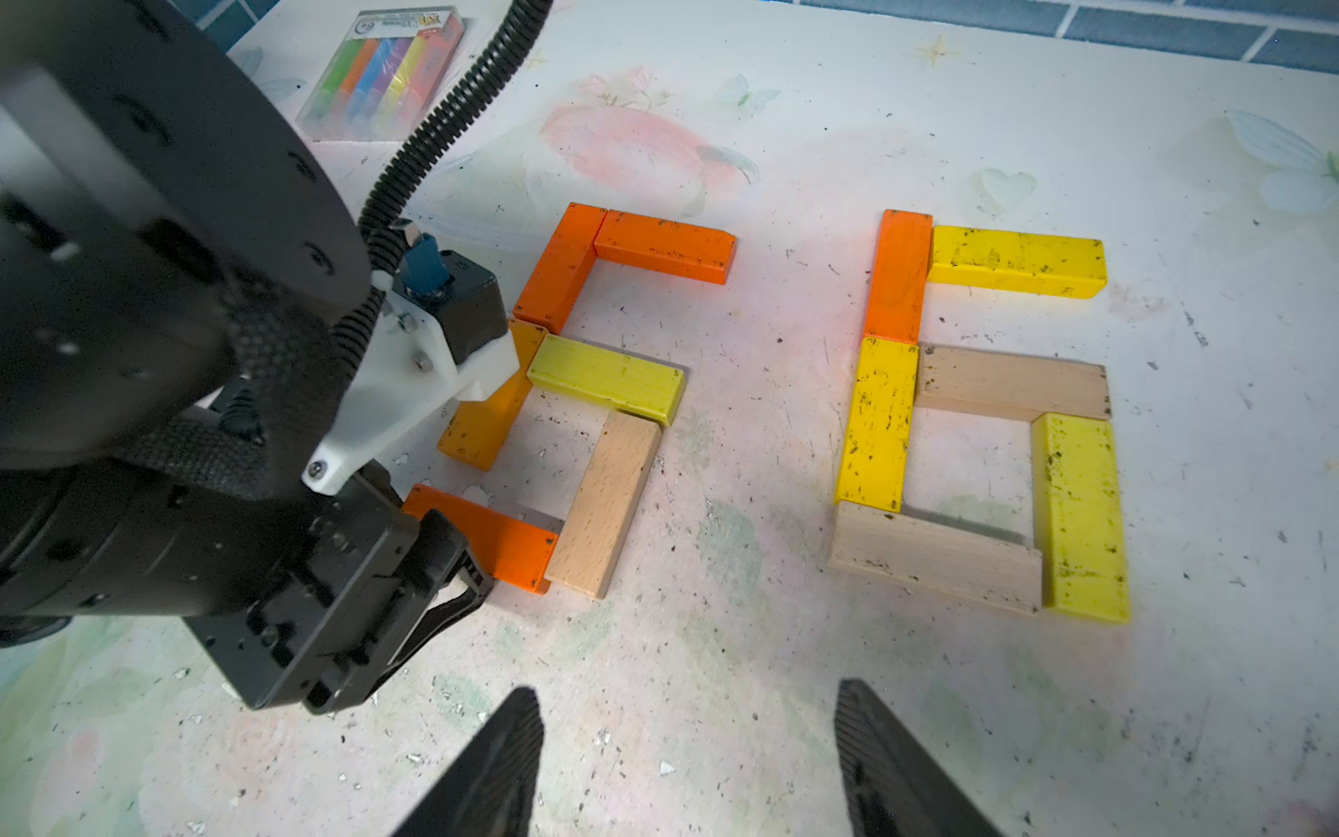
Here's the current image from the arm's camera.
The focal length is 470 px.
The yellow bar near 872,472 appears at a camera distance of 23.5cm.
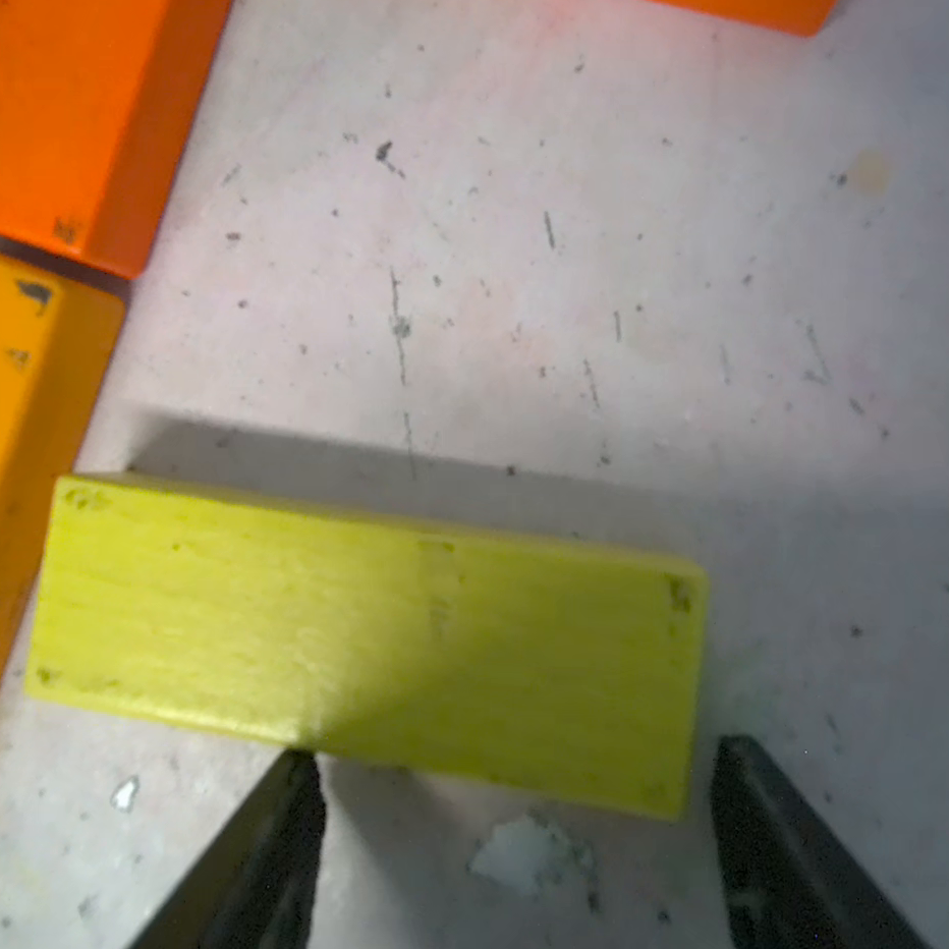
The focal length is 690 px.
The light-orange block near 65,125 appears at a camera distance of 9.9cm.
